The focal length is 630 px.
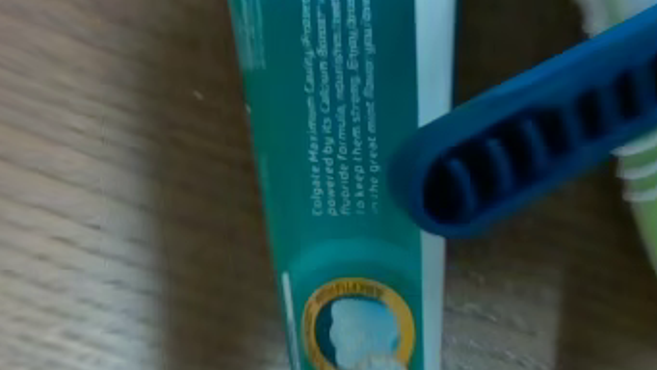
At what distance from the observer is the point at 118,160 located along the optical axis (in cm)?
10.0

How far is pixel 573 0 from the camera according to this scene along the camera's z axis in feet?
0.292

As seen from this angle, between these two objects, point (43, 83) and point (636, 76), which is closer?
point (636, 76)

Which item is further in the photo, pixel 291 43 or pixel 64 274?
pixel 64 274

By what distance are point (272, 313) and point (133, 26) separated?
0.049m

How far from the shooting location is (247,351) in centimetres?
10.5

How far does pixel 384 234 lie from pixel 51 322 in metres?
0.064

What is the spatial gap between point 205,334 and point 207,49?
46 millimetres

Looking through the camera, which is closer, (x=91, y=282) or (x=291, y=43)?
(x=291, y=43)

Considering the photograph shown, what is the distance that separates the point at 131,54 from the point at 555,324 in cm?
7.9

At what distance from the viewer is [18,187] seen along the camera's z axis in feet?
0.336

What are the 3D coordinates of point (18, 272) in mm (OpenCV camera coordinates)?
(-52, 15, 105)

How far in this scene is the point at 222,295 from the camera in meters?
0.104

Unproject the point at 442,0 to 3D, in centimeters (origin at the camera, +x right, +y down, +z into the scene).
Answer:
(1.3, -2.1, 7.5)

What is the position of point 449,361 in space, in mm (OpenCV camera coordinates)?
(20, 30, 102)

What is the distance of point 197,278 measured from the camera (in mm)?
103

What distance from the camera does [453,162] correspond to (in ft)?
0.234

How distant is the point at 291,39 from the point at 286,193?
0.061 ft

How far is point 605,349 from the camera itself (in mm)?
99

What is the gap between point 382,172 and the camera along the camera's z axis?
0.252ft
